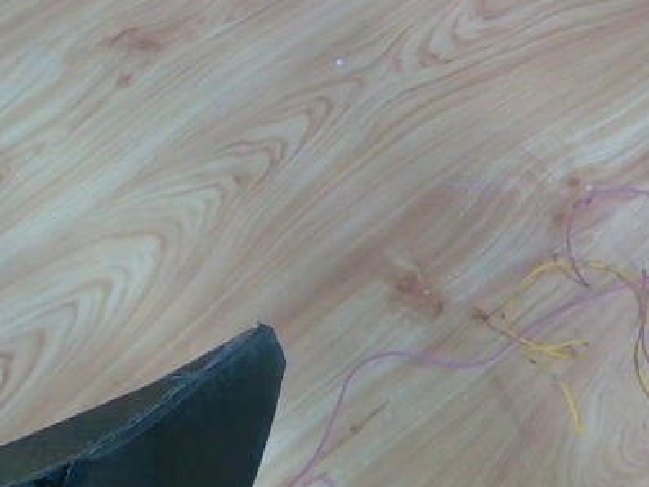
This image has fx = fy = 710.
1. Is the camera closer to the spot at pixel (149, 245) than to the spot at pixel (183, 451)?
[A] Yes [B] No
B
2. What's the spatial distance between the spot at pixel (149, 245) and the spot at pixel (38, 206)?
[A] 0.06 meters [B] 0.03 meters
A
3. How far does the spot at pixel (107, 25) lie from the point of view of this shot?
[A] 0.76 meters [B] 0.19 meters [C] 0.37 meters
C
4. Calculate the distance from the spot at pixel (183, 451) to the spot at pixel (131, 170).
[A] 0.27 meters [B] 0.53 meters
A
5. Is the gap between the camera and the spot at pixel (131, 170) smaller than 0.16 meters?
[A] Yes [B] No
B
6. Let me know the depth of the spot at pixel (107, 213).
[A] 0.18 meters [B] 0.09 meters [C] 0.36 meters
C
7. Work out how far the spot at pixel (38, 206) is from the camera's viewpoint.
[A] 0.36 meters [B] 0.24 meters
A
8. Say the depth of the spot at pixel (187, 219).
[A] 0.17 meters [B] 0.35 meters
B
